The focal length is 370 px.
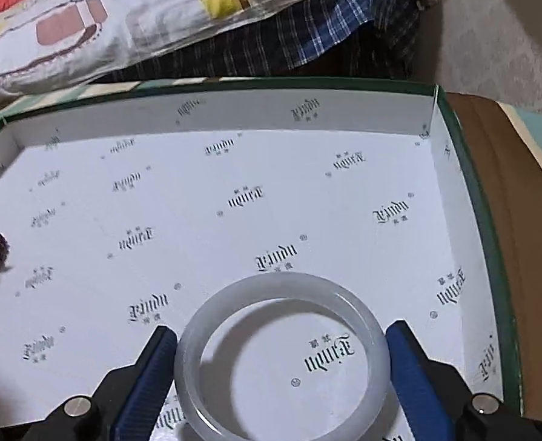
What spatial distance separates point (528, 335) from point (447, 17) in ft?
2.584

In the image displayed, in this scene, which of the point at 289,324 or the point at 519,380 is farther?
the point at 289,324

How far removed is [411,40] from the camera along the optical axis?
0.750 meters

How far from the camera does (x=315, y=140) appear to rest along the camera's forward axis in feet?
0.692

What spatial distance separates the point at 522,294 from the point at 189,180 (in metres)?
0.176

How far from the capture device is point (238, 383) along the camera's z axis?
0.402 ft

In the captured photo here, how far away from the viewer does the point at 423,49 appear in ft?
2.542

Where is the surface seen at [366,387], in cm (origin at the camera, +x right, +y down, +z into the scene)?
(3.3, 5.7, 11.6)

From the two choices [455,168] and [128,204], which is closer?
[455,168]

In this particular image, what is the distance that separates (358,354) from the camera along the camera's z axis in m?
0.125

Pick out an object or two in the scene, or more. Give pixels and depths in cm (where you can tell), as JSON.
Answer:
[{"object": "translucent white bangle", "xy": [282, 371]}, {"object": "white printed box lid", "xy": [229, 199], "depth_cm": 18.6}]

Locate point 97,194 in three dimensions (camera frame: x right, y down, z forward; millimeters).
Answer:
(-103, -16, 203)

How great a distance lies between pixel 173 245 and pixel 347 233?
8.0 centimetres

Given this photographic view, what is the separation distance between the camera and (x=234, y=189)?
19.0cm

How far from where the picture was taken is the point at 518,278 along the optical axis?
13.6 centimetres

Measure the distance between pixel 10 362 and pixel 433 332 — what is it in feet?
0.609

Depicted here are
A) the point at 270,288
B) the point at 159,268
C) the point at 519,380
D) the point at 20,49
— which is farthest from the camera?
the point at 20,49

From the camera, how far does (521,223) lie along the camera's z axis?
6.11 inches
